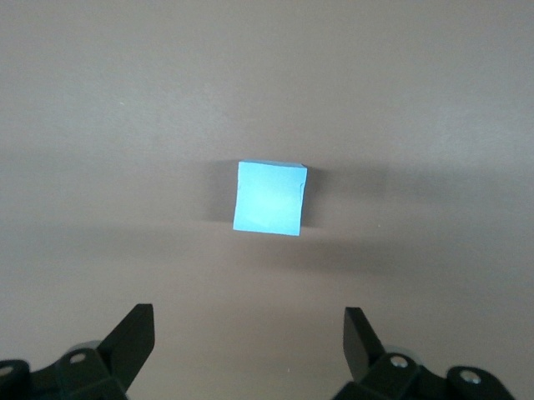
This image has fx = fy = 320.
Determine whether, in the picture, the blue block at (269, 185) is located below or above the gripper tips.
Above.

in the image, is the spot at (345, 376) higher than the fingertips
No.

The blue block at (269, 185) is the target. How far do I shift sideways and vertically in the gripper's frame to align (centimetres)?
1.0 centimetres to the right and 6.7 centimetres up.

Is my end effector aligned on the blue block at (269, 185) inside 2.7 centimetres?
No.

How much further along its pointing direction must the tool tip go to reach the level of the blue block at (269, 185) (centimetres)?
~12.5 centimetres.

